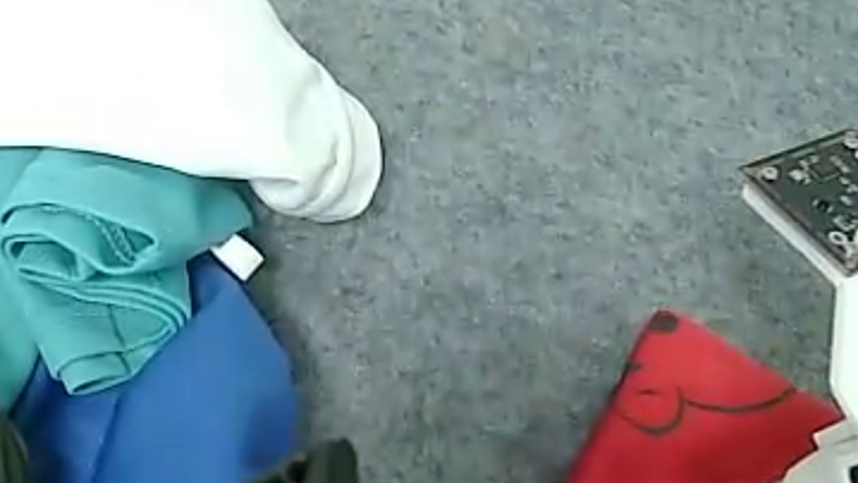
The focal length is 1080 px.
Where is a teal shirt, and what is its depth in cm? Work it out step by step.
Position in the image: (56, 264)
Endpoints: (57, 378), (76, 154)
Apparent span = √((76 - 57)² + (378 - 154)²) = 225 px
True span ≈ 6.2 cm
Distance from the camera = focal length · true span / apparent span = 1080 · 6.2 / 225 = 29.8 cm
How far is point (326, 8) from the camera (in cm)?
41.9
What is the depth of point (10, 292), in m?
0.291
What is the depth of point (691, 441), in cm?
35.4
